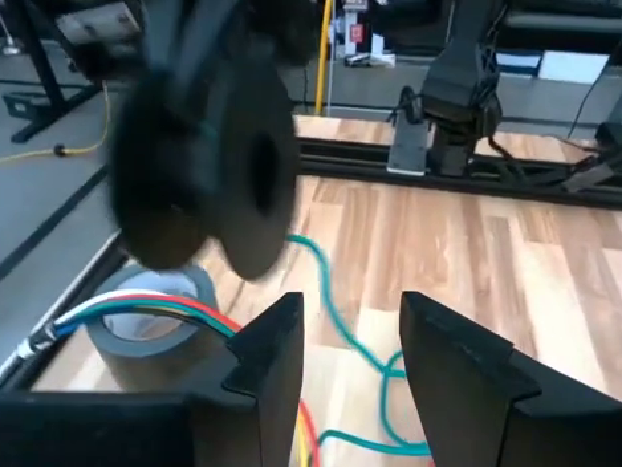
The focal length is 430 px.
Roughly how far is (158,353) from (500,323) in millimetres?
321

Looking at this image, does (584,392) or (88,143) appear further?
(88,143)

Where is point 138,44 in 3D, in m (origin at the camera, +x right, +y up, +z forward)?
(-0.086, 0.094, 0.211)

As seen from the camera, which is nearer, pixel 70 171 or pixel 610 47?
pixel 610 47

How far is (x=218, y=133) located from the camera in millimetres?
134

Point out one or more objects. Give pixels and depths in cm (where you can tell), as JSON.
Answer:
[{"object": "green wire", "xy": [330, 307]}, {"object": "grey tape roll", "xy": [139, 342], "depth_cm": 32.3}]

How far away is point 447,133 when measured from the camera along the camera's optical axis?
55.2 cm

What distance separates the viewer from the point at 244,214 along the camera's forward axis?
14.1 centimetres

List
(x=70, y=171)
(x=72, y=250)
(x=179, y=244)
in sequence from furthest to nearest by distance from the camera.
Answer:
(x=70, y=171)
(x=72, y=250)
(x=179, y=244)

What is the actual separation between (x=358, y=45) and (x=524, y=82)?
3.901 ft

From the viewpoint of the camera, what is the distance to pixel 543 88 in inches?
114.00

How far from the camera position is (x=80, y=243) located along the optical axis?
1.743 meters

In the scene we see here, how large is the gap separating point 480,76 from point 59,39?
42.4cm

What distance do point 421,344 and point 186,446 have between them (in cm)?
6.0

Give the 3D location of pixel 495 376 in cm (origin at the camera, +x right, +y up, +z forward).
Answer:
(2.7, -2.1, 6.2)

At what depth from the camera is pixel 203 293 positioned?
0.361 m

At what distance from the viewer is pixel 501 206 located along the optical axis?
568mm

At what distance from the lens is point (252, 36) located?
17.2 cm
